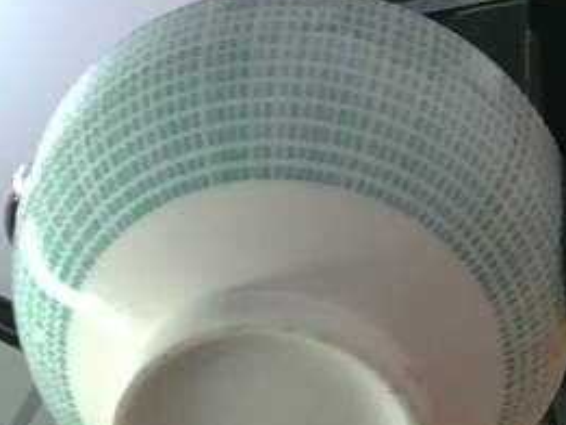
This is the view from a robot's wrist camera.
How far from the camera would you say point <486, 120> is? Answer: Around 13.9 centimetres.
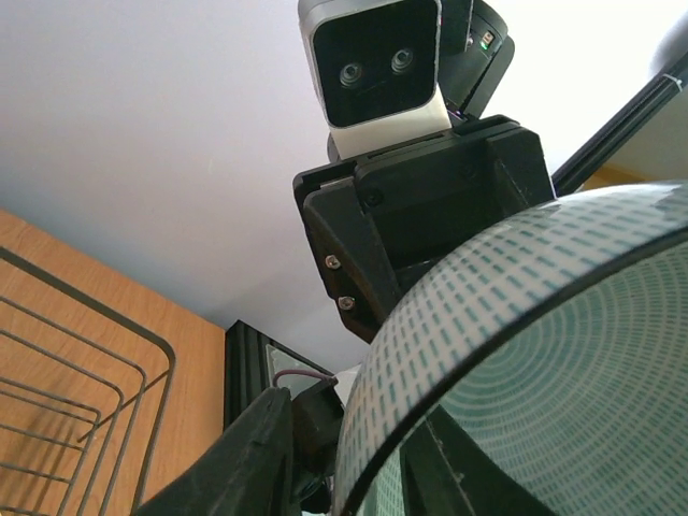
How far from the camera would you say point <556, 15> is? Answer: Around 67.2 centimetres.
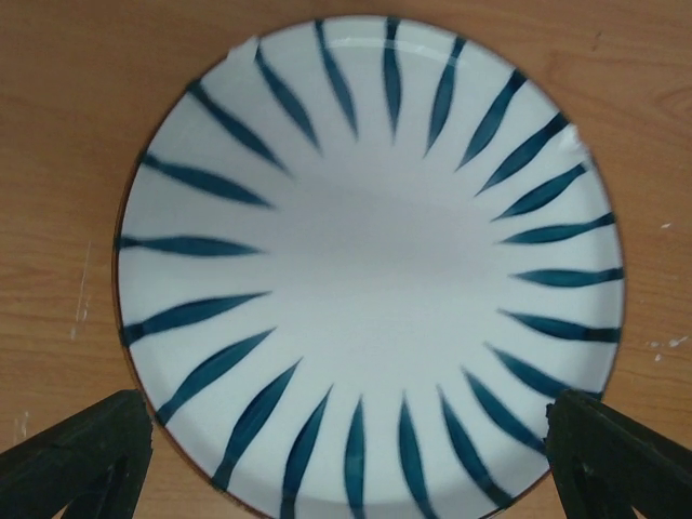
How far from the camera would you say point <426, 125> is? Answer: Around 18.2 centimetres.
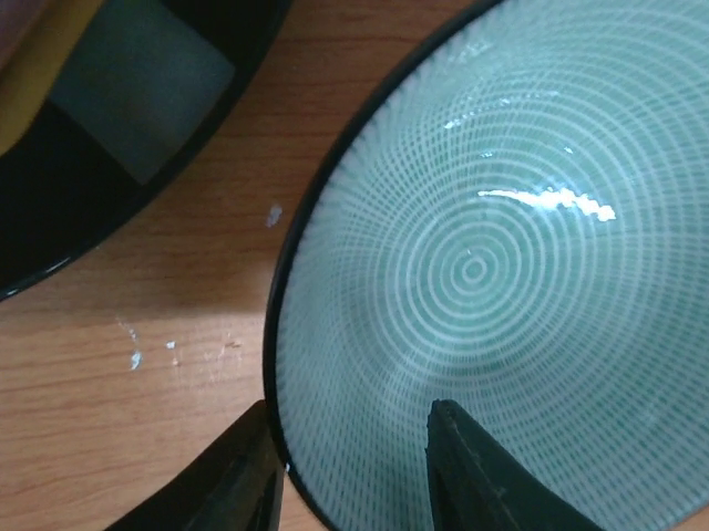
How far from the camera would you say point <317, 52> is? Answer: Around 9.9 centimetres.
